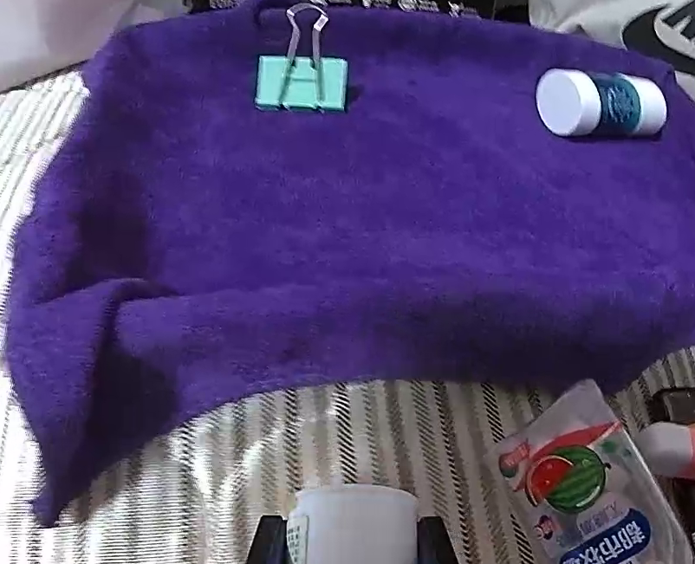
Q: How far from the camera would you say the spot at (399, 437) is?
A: 15.2 cm
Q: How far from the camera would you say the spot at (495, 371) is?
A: 15.9 cm
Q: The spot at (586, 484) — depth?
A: 11.6 cm
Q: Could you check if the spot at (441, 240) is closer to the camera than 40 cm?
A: yes
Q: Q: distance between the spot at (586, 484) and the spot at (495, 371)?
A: 5.0 cm
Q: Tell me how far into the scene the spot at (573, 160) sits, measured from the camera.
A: 25.2 cm
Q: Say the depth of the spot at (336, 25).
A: 27.4 cm
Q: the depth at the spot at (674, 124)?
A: 27.9 cm
